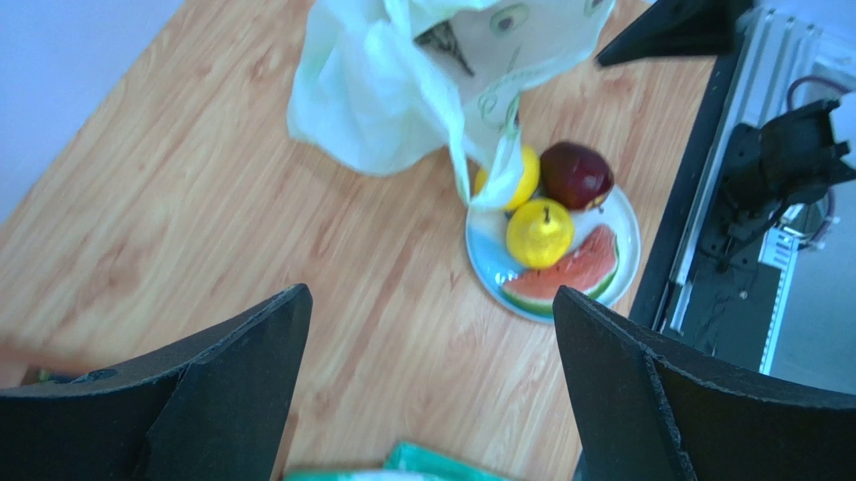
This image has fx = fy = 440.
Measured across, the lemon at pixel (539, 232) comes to 6.8 cm.
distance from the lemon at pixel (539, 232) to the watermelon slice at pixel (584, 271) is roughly 8.2 cm
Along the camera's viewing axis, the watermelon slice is 47.4 cm out.
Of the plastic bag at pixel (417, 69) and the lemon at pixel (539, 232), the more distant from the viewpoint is the lemon.
